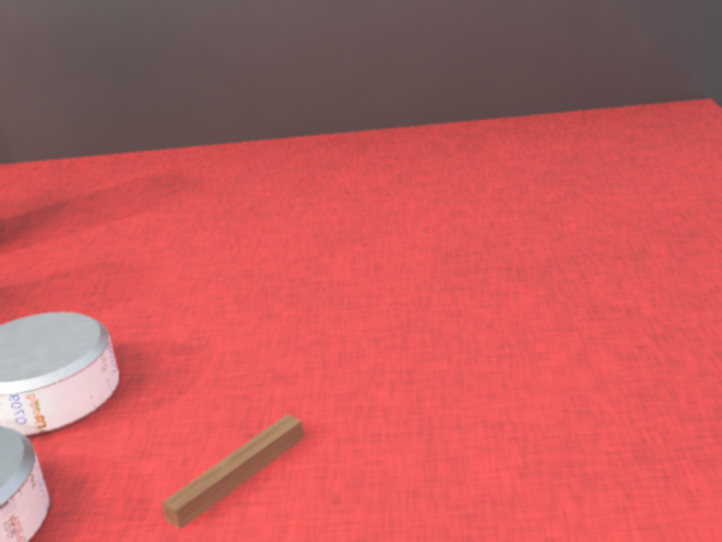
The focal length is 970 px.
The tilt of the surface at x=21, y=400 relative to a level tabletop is 89°.
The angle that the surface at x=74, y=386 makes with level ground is 90°.
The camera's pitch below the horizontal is 26°.
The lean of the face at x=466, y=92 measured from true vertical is 0°.
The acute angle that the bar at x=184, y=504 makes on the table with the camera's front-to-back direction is 43°.
